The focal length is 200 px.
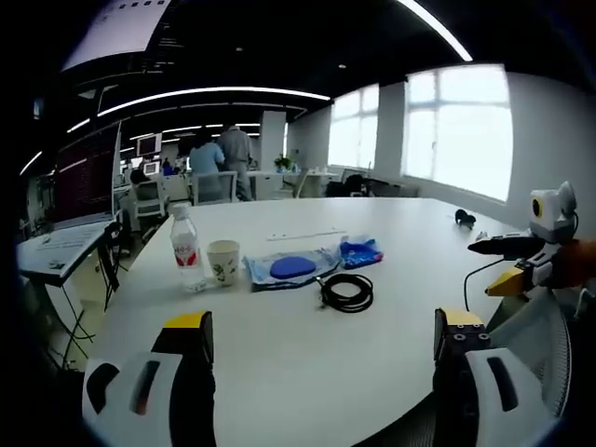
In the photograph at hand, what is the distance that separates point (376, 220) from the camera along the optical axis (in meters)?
0.901

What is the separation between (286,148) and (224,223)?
644.0 cm

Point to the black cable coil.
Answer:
[347,291]

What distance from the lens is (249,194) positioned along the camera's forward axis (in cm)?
272.2

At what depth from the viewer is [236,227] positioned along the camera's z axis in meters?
0.704

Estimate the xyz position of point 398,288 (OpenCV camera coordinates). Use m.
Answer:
(0.182, 0.131, 0.406)

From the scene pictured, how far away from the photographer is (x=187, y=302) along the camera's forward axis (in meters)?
0.304

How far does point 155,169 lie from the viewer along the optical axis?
7.620 feet

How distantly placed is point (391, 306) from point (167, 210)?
2.929 m

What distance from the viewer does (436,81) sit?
6.213 feet

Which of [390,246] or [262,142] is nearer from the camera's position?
[390,246]

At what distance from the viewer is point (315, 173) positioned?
3.472 m

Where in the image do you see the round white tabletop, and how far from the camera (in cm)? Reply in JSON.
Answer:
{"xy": [307, 363], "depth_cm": 22.6}

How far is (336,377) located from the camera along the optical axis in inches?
8.06

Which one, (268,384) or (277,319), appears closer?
(268,384)

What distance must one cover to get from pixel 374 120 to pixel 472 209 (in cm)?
241.8

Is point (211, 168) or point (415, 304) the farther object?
point (211, 168)

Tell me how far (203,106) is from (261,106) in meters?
1.788

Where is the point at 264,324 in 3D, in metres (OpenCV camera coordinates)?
(-0.086, 0.155, 0.291)
